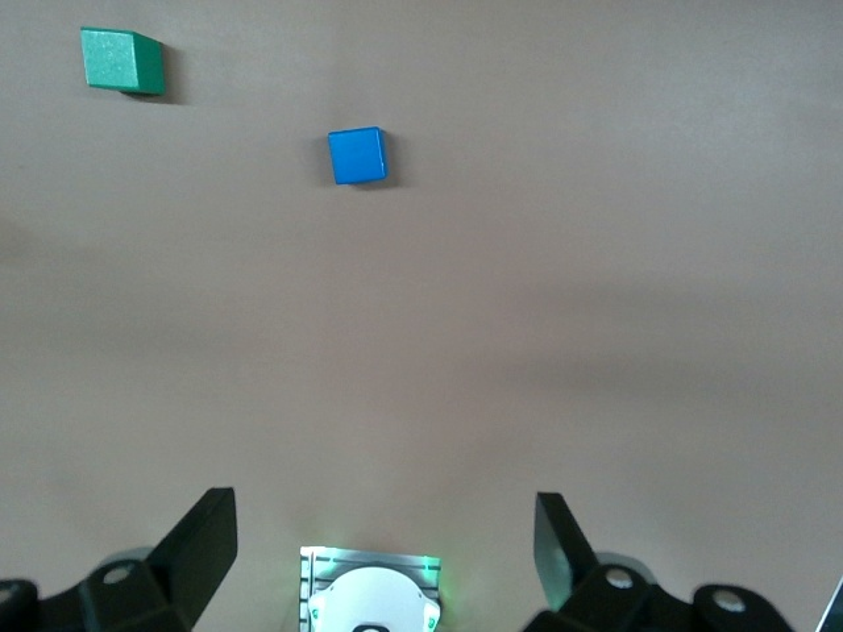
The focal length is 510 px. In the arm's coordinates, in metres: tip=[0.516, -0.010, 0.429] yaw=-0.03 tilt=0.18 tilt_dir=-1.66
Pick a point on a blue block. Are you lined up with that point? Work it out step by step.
Blue block: pixel (358, 152)
Going straight down, the gripper lands at: (414, 260)
Offset right in the image ≈ -0.051 m
Offset up in the image ≈ 0.117 m
Image right, in the arm's axes = (cos(yaw), sin(yaw)) = (cos(-0.03), sin(-0.03)) = (1.000, -0.030)
Image up, in the arm's axes = (-sin(yaw), cos(yaw)) = (0.030, 1.000)
Move = offset right * image right + offset up * image up = -0.051 * (1.000, -0.030) + 0.117 * (0.030, 1.000) = (-0.047, 0.119) m
New position = tip + move = (0.516, -0.010) + (-0.047, 0.119) = (0.469, 0.109) m
Length of the move = sqrt((-0.047)^2 + 0.119^2) = 0.128 m
Lined up (within 0.02 m)? 0.128 >= 0.02, so no
